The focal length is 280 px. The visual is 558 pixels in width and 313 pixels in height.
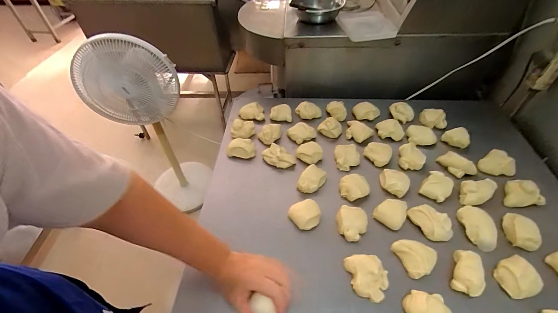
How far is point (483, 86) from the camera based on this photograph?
89.2cm

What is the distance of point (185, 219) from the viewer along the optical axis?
43.8 cm

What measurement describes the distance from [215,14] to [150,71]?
531 mm

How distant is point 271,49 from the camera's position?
0.87m

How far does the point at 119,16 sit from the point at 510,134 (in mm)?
1703

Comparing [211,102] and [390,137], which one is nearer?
[390,137]

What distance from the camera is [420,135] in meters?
0.70

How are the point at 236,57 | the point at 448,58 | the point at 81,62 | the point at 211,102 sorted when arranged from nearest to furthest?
the point at 448,58 < the point at 81,62 < the point at 211,102 < the point at 236,57

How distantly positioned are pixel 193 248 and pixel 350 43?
647 mm

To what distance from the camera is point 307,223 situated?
545mm

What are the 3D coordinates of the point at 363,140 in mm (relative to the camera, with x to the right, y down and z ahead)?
(219, -41, 710)

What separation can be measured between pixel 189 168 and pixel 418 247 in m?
1.42

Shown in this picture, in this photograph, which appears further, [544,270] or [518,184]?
[518,184]

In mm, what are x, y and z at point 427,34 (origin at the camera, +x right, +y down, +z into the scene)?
(406, -333, 751)

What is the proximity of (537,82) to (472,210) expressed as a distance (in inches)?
15.36

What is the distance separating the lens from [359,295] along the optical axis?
1.518ft

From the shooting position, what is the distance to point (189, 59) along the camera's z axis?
1.47 metres

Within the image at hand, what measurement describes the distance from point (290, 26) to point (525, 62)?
0.66 meters

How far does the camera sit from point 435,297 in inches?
17.49

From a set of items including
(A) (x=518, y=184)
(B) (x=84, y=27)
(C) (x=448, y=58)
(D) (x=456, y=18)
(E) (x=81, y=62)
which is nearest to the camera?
(A) (x=518, y=184)

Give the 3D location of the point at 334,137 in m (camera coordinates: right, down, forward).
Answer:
(0.148, -0.051, 0.730)

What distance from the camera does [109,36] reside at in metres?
0.92
